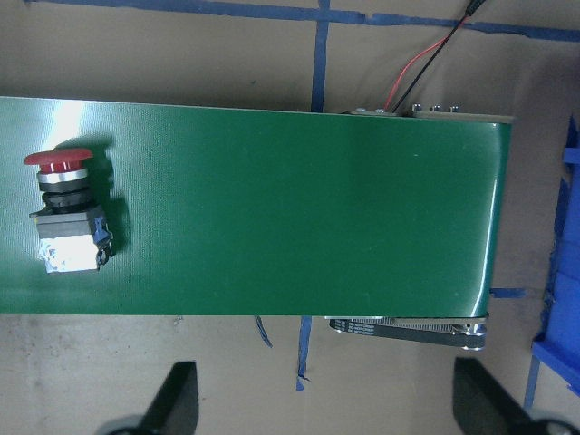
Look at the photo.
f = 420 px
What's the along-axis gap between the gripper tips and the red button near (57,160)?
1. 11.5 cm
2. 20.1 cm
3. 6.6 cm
1.
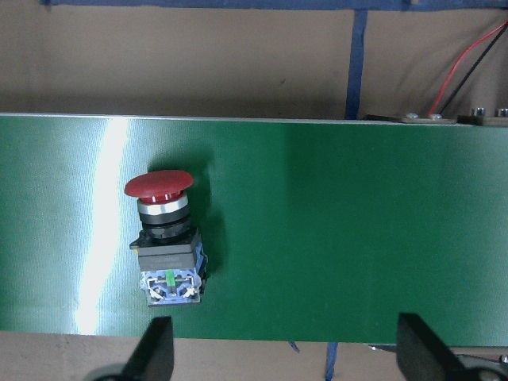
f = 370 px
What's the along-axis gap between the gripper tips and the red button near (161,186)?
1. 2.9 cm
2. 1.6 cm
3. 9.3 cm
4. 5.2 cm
4.
